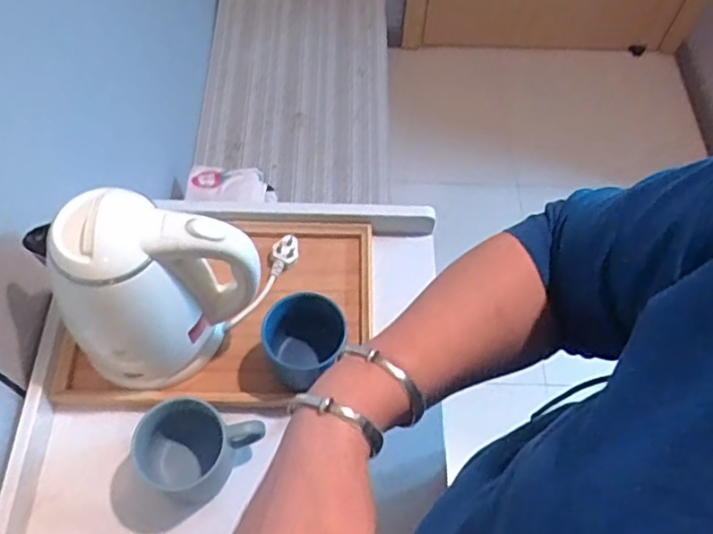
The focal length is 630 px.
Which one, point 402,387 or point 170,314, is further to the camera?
point 170,314

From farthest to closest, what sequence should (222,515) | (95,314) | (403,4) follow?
(403,4) → (222,515) → (95,314)

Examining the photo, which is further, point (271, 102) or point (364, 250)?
point (271, 102)

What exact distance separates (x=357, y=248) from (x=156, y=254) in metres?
0.251

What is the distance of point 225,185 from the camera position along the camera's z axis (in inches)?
40.52

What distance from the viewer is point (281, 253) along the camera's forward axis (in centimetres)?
69.8

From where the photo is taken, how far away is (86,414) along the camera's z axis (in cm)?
62.2

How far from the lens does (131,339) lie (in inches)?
21.85

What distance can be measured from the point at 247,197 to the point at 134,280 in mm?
524

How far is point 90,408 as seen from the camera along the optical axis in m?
0.623

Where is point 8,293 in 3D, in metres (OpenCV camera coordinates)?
(-0.315, 0.024, 0.573)

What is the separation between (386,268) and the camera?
758 mm

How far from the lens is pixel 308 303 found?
0.612m

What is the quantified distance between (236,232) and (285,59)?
718 mm

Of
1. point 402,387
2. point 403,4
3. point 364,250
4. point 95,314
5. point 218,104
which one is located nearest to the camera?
point 402,387

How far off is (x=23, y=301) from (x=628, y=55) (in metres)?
1.274

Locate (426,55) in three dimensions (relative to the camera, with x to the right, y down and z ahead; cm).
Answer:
(17.6, -53.0, 158.1)

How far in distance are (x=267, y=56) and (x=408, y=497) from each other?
0.857 m

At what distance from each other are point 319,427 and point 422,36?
1.312 m

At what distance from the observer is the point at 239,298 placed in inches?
23.59

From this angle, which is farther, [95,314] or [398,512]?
[398,512]

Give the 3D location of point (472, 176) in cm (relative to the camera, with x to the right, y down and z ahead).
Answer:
(26.8, -21.0, 146.0)

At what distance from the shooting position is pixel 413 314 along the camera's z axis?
0.388 metres
